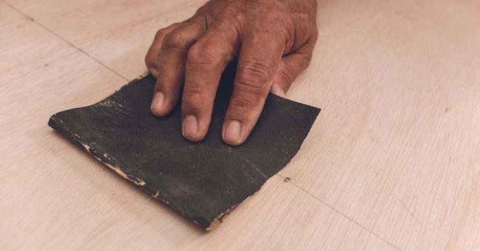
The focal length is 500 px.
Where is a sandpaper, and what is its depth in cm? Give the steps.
Position in the image: (183, 159)
Edge pixels: (48, 124), (290, 159)
Apparent size = √((290 − 48)² + (159 − 124)²) = 245 px
Physical size ≈ 13.5 cm
Distance = focal length × physical size ÷ apparent size = 500 × 13.5 ÷ 245 = 27.6 cm
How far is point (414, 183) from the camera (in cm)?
28.3
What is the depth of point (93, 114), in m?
0.29
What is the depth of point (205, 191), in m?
0.25
